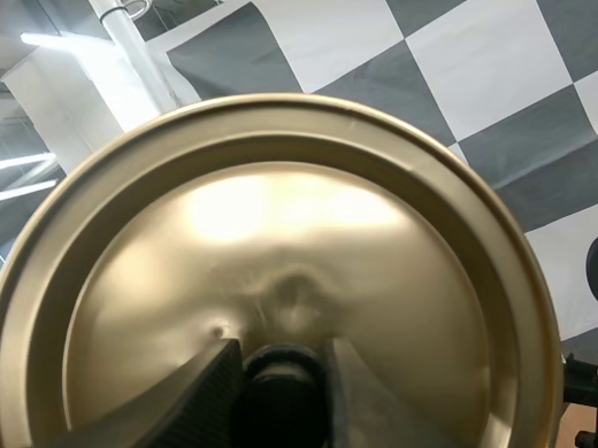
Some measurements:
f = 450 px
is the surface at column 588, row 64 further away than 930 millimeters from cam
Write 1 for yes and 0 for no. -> 0
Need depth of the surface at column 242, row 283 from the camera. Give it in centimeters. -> 14.4 centimeters.
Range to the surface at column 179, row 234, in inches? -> 5.8 inches.
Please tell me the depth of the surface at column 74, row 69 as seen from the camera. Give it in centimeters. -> 425.0 centimeters.
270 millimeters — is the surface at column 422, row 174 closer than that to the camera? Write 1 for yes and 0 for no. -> 1
